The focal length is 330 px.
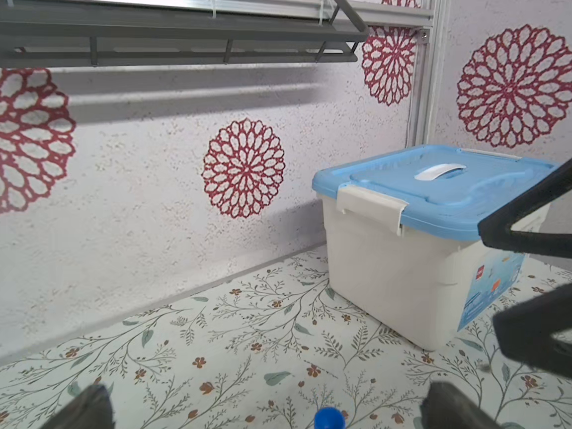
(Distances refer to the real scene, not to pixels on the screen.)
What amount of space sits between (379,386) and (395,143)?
0.578 meters

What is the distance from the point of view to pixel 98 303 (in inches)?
20.17

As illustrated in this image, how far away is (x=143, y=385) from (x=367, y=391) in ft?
0.846

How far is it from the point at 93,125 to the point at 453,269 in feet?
1.585

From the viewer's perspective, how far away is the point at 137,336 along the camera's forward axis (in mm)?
461

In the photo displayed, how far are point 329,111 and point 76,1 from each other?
44.6 cm

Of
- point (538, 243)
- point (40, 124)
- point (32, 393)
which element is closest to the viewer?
point (538, 243)

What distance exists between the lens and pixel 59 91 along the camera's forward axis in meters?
0.415

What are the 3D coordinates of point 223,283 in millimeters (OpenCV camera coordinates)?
(-115, 117, 601)

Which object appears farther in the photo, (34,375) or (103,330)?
(103,330)

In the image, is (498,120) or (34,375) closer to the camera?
(34,375)

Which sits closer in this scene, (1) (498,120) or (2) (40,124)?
(2) (40,124)

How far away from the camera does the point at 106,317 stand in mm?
516

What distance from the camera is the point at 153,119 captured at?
0.490 metres

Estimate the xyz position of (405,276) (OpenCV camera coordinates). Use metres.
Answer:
(0.144, 0.070, 0.413)

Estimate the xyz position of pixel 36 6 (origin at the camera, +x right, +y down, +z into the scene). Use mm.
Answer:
(-275, -215, 354)

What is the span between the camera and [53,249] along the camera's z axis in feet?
1.502

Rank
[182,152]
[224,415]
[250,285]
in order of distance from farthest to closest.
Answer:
[250,285] → [182,152] → [224,415]

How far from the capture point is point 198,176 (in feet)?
1.821

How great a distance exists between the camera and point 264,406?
14.24 inches

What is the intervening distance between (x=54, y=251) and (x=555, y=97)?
85.7 centimetres

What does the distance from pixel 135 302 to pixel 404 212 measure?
435mm

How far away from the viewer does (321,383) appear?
15.35 inches
